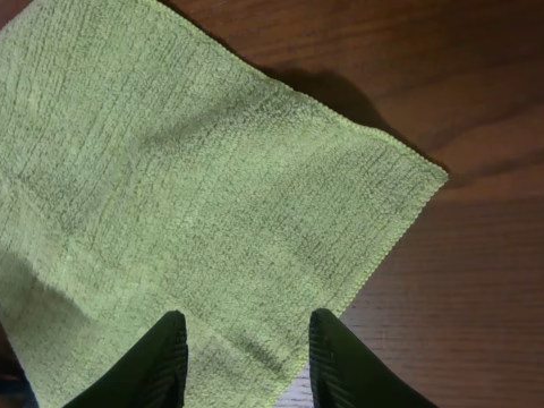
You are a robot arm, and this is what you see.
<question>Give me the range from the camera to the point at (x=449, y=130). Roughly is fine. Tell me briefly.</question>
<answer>I'd say 179 mm.</answer>
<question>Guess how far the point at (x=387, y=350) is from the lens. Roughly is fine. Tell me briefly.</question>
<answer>Depth: 206 mm.</answer>
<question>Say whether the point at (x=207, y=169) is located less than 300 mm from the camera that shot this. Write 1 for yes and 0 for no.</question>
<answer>1</answer>
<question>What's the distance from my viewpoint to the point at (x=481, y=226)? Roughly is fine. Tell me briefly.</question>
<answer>184 mm.</answer>
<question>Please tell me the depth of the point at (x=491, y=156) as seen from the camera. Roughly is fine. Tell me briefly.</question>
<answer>Its depth is about 177 mm.</answer>
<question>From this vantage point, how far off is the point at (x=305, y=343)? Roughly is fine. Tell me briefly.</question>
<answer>216 mm from the camera.</answer>
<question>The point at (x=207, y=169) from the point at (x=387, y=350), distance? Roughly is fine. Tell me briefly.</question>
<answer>Close to 142 mm.</answer>
